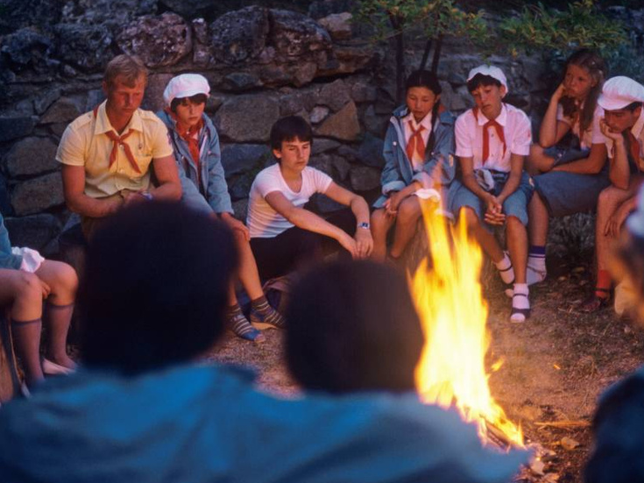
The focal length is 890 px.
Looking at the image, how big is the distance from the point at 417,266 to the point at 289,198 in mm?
965

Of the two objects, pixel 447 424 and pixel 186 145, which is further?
pixel 186 145

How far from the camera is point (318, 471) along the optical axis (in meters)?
1.39

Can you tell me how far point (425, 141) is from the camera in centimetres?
615

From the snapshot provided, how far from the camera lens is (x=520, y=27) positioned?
18.6 feet

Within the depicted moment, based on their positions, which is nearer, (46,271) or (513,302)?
(46,271)

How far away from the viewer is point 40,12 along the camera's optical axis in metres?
6.60

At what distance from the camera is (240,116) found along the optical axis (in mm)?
6441

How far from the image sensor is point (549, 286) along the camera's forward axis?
611cm

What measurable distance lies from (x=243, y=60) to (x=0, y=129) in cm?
173

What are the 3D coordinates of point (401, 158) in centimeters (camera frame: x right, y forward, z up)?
(55, 618, 58)

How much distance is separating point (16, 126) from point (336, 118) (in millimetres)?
2275

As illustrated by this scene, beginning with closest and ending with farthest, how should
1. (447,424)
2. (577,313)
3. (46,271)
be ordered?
1. (447,424)
2. (46,271)
3. (577,313)

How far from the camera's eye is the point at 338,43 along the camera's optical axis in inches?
266

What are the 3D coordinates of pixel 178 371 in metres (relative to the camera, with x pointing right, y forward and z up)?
(-0.24, 1.52, -0.22)

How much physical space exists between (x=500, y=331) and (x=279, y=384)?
1509mm

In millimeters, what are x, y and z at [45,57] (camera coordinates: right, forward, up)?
(-1875, 6073, 1246)

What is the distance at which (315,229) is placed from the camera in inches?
227

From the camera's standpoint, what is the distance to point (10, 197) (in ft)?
19.6

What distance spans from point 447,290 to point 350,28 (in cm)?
237

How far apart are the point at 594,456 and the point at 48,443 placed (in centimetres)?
103

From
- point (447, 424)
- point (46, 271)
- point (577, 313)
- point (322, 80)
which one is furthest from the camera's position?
point (322, 80)

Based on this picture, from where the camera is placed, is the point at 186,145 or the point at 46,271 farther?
the point at 186,145
